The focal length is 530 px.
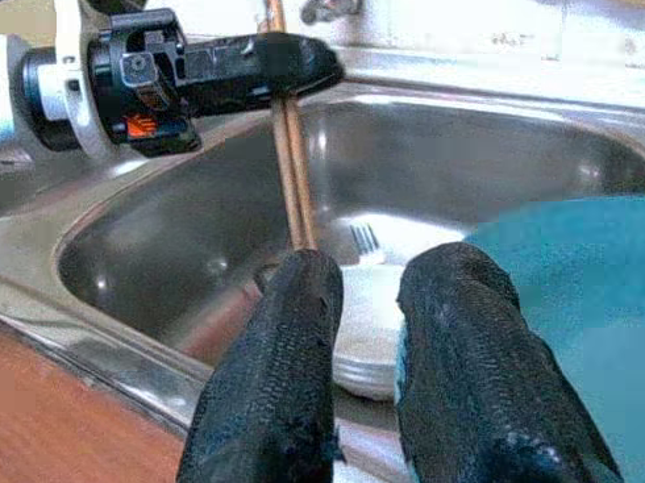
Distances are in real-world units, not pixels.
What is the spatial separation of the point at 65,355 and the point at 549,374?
21.9 centimetres

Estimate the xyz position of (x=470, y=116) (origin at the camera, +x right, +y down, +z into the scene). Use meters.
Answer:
(0.142, -0.120, 0.499)

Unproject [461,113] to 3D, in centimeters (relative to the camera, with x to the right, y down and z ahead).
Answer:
(13.5, -12.4, 50.4)

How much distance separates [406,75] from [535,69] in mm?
134

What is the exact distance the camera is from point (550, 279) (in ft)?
0.764

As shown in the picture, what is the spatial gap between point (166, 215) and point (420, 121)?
0.867 feet

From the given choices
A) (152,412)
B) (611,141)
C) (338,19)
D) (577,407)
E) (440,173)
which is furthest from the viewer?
(338,19)

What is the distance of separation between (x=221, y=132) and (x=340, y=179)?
0.144m

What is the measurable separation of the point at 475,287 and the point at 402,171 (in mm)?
488

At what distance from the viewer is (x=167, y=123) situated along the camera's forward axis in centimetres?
24.4

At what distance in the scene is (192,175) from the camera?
475 millimetres

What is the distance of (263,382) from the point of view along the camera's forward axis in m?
0.065

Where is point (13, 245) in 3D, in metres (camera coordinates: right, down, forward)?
(-0.183, 0.002, 0.316)

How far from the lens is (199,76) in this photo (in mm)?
236

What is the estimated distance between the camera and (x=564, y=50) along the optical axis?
0.509m

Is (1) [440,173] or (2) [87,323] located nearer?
(2) [87,323]

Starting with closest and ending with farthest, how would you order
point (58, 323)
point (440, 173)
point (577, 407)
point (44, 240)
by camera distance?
point (577, 407) < point (58, 323) < point (44, 240) < point (440, 173)

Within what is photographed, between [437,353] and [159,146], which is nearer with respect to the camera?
[437,353]

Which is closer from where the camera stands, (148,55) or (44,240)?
(148,55)

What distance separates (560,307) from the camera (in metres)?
0.225

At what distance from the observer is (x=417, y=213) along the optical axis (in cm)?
57.1

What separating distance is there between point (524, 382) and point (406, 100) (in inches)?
19.73

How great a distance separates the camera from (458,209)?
54.2cm
